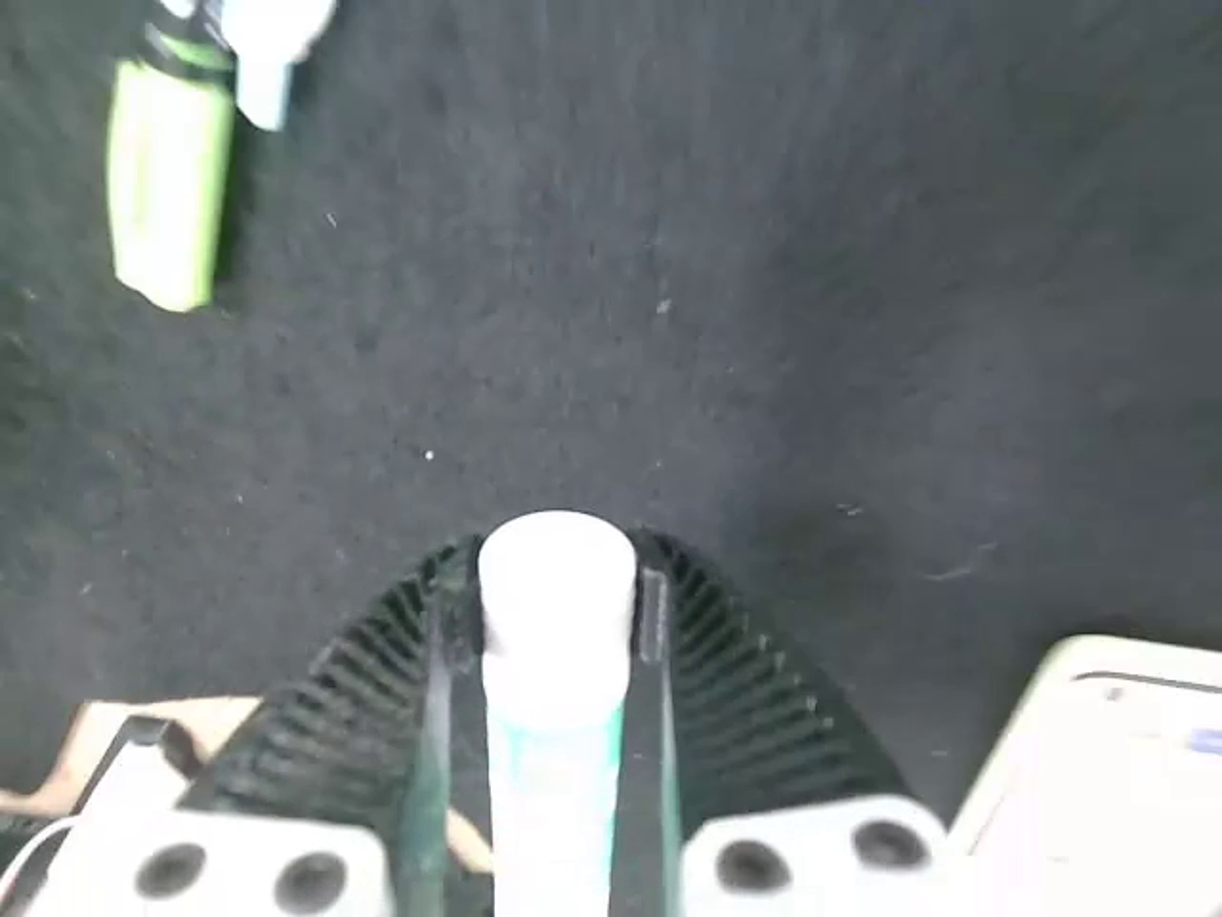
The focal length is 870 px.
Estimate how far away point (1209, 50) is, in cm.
12.6
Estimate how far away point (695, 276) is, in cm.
15.3
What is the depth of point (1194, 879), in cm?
21.4
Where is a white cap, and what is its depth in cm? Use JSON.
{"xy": [264, 81], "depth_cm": 13.9}
